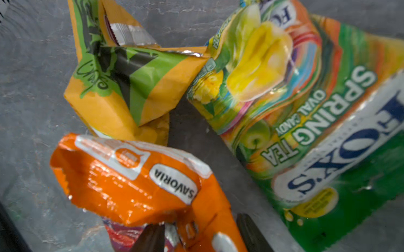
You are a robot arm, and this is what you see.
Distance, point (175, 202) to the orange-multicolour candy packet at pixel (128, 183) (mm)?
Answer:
20 mm
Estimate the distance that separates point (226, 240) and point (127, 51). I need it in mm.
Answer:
120 mm
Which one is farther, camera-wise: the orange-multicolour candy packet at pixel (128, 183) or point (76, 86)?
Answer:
point (76, 86)
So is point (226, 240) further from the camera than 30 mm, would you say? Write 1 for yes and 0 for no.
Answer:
1
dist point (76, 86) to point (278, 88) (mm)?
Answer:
125 mm
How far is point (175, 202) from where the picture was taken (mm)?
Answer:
74 mm
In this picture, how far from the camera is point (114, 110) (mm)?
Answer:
114 mm
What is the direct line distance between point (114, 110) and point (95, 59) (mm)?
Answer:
33 mm
